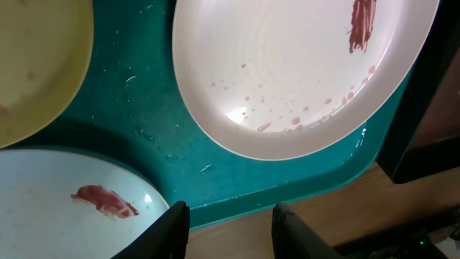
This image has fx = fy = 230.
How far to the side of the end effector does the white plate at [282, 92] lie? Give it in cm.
right 4.1 cm

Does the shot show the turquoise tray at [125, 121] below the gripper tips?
no

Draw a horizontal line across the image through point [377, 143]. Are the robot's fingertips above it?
no

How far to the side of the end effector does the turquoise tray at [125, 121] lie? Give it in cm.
left 7.4 cm

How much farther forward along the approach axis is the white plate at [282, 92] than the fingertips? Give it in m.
0.109 m

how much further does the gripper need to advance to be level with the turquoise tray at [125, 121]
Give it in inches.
3.1 in

